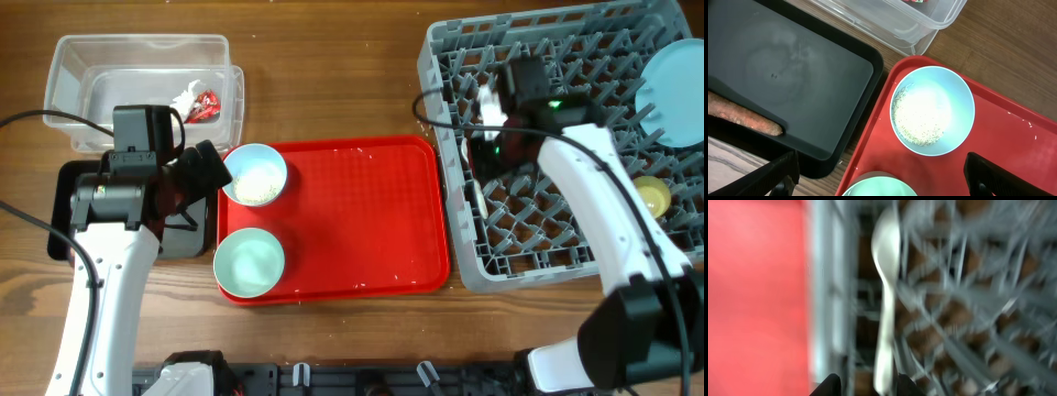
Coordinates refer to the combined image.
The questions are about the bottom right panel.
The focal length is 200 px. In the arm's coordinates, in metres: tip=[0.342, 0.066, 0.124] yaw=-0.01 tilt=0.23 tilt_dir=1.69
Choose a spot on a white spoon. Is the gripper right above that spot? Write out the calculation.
White spoon: pixel (886, 291)
Going straight down, the gripper lands at: (871, 319)
Offset right in the picture ≈ 0.013 m
Offset up in the picture ≈ 0.033 m
Picture right, in the arm's axes = (cos(yaw), sin(yaw)) = (cos(-0.01), sin(-0.01)) = (1.000, -0.010)
Picture up, in the arm's axes = (-sin(yaw), cos(yaw)) = (0.010, 1.000)
Move = offset right × picture right + offset up × picture up = 0.013 × (1.000, -0.010) + 0.033 × (0.010, 1.000) = (0.013, 0.033) m
New position = tip + move = (0.342, 0.066) + (0.013, 0.033) = (0.355, 0.099) m
Distance to move = √(0.013² + 0.033²) = 0.035 m
Lined up (within 0.02 m)? 0.035 ≥ 0.02, so no
